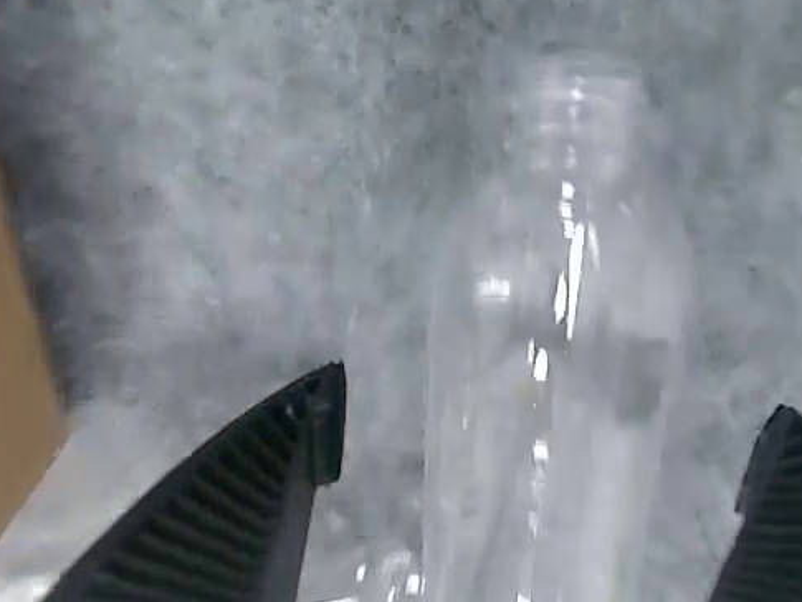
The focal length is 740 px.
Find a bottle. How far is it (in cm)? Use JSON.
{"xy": [563, 267], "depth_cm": 14.2}
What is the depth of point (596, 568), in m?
0.173
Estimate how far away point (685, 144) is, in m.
0.132
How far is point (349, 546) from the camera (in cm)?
17.3
